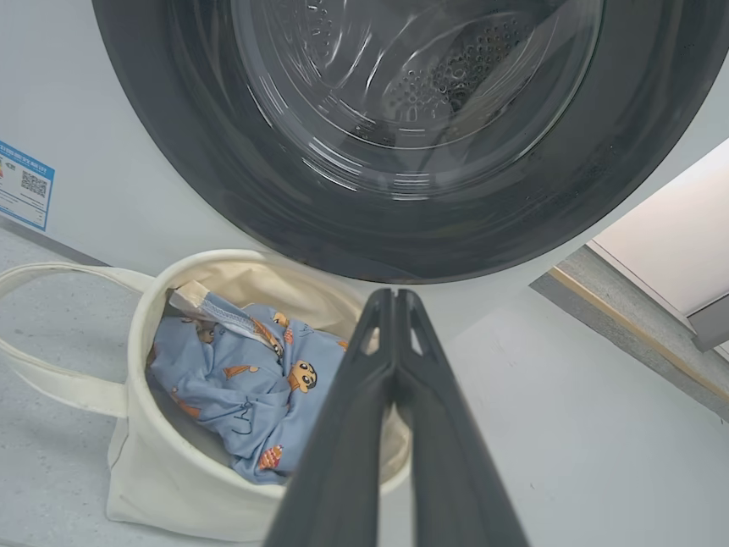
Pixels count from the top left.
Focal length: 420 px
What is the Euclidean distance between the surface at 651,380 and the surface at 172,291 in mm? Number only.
1575

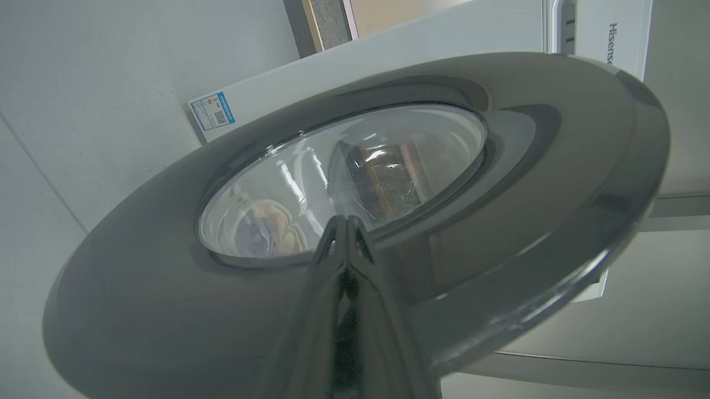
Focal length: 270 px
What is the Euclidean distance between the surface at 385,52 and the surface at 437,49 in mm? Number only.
79

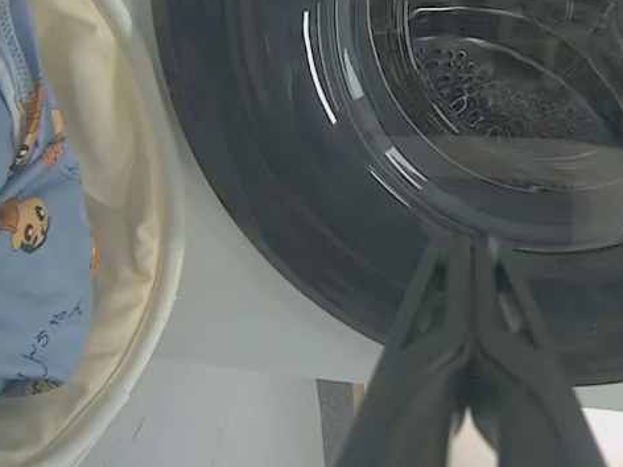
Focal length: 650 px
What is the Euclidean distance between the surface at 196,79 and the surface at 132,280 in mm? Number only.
157

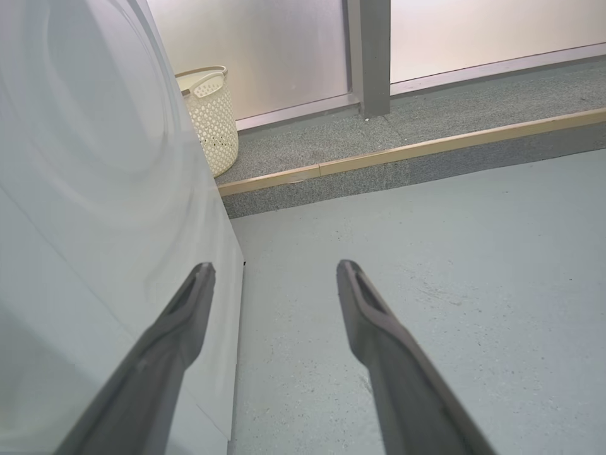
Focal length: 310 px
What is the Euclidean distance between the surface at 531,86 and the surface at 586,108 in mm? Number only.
190

